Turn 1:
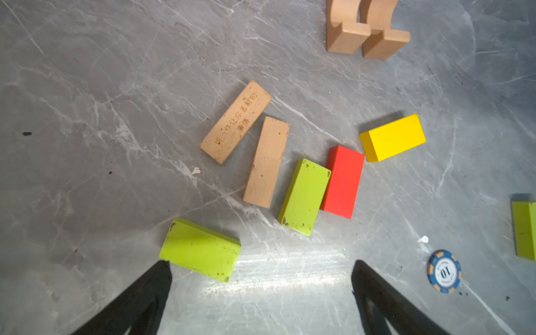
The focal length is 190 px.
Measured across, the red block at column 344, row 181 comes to 0.03m.
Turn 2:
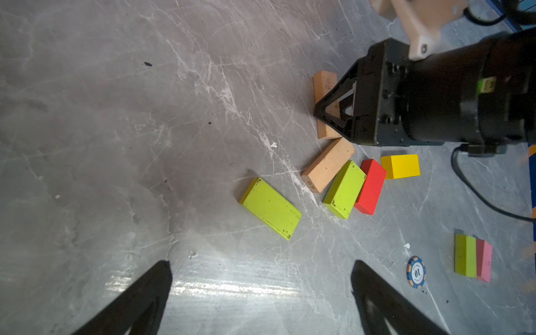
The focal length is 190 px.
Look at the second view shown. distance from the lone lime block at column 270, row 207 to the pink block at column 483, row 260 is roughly 0.41m
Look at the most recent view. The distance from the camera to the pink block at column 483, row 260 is 0.32m.
